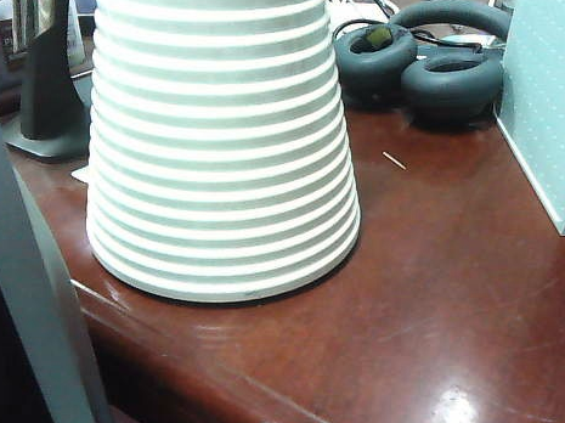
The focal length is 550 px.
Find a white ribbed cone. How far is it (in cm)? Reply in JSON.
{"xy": [222, 130], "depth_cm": 28.0}
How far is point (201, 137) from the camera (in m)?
0.280
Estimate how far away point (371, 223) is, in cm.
38.7
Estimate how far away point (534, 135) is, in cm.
43.1
